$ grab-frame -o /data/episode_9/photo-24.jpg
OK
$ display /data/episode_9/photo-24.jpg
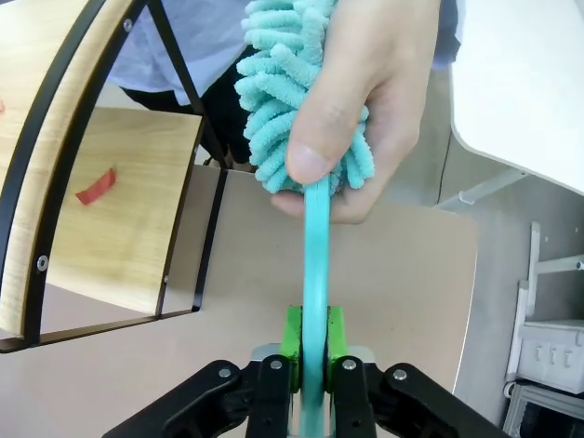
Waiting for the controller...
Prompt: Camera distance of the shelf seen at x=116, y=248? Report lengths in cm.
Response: The depth is 28.7 cm.

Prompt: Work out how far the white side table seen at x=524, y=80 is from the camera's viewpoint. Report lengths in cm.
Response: The white side table seen at x=524, y=80 sits about 55.6 cm away.

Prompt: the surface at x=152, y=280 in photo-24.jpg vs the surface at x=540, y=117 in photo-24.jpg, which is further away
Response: It would be the surface at x=540, y=117 in photo-24.jpg.

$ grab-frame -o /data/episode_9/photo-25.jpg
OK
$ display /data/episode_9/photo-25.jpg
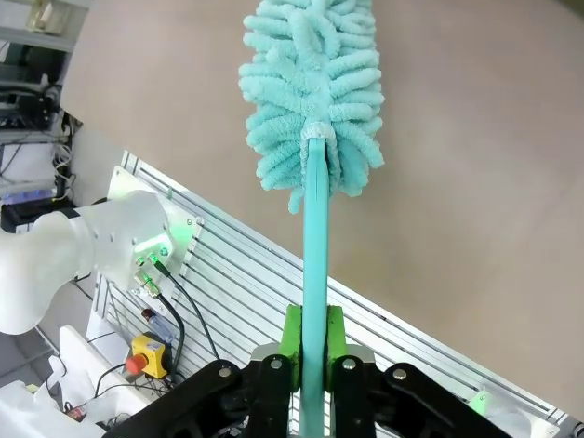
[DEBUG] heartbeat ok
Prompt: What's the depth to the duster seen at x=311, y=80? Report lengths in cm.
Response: 12.5 cm, roughly.

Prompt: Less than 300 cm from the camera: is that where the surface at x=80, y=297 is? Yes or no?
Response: Yes.

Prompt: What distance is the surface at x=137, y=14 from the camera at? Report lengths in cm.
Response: It's 40.9 cm away.

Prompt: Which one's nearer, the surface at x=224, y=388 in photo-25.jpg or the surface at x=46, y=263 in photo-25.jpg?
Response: It's the surface at x=224, y=388 in photo-25.jpg.

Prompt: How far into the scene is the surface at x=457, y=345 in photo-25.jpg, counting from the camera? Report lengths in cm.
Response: I'd estimate 33.0 cm.

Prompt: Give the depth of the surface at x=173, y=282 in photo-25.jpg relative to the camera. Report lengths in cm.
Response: Close to 58.0 cm.

